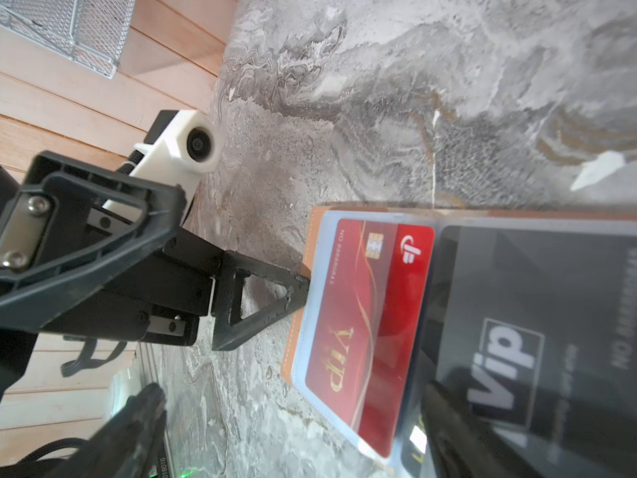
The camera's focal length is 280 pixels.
Tell me the distance from the viewpoint to the point at <136, 106>.
(A) 44.7 centimeters
(B) 29.4 centimeters
(A)
Where along the depth axis is the point at <158, 389>, counting from the camera?
(A) 8.4 centimeters
(B) 4.4 centimeters
(A)
distance from camera to the point at <611, 440>?
(A) 7.4 centimeters
(B) 2.1 centimeters
(C) 3.9 centimeters
(A)
Estimate, in the real 3D scene, the distance from the point at <287, 19> to the point at <153, 427>.
(A) 33.0 centimeters
(B) 52.1 centimeters
(C) 82.2 centimeters
(A)
Camera-to-point at <153, 427> range?
(A) 7.9 centimeters
(B) 14.4 centimeters
(C) 26.5 centimeters
(A)
Of the point at <287, 19> and the point at <194, 315>, which lies nearer to the camera?
(A) the point at <194, 315>
(B) the point at <287, 19>
(A)
The point at <599, 314> is how far from the camera?
(A) 3.8 centimeters
(B) 0.9 centimeters
(C) 1.8 centimeters
(D) 7.9 centimeters
(D)
Measure how far the point at <611, 440> and the point at <158, 389> are from each other.
(A) 12.0 centimeters
(B) 8.1 centimeters
(C) 5.5 centimeters
(D) 17.8 centimeters
(A)
